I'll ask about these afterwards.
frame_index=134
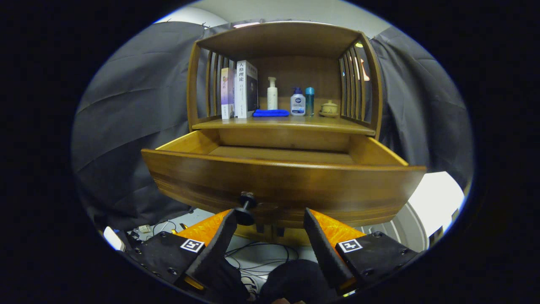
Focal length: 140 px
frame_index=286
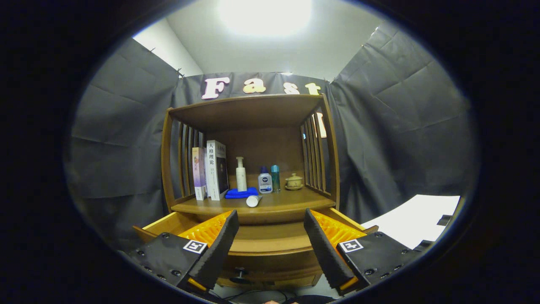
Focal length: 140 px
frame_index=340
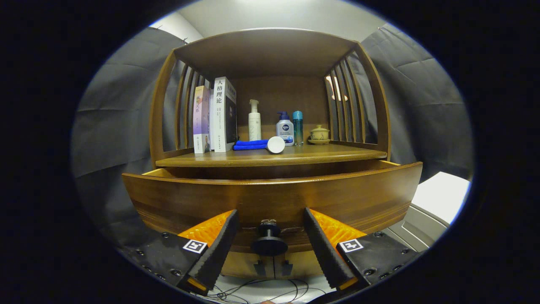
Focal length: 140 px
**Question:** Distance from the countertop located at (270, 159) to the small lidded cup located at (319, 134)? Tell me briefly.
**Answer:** 31.3 cm

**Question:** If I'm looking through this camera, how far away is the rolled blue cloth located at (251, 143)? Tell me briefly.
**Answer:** Looks like 41.6 cm.

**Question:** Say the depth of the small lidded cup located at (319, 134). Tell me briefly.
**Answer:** Its depth is about 48.2 cm.

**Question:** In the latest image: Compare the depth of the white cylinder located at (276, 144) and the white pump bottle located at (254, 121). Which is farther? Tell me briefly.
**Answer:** That's the white pump bottle.

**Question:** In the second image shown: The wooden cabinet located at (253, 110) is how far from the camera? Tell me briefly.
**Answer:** Close to 48.0 cm.

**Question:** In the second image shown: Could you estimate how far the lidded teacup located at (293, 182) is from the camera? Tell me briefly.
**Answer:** Its depth is about 61.7 cm.

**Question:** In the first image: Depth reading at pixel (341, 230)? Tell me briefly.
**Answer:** Roughly 8.7 cm from the viewpoint.

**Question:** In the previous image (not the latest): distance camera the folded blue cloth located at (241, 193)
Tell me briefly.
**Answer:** It's 53.5 cm away.

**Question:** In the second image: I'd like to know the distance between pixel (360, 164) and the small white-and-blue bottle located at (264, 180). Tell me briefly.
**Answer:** Straight line: 80.7 cm.

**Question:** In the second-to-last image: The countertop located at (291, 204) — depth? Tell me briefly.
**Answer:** It's roughly 41.5 cm from the lens.

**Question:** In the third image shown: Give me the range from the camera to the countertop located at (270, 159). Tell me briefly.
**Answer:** 24.4 cm.

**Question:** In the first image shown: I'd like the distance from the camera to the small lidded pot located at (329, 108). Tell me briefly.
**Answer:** Roughly 50.2 cm.

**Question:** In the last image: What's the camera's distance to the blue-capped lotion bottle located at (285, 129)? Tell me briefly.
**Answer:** About 46.5 cm.

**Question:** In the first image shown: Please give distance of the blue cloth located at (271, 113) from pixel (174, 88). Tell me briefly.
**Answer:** I'd say 81.9 cm.

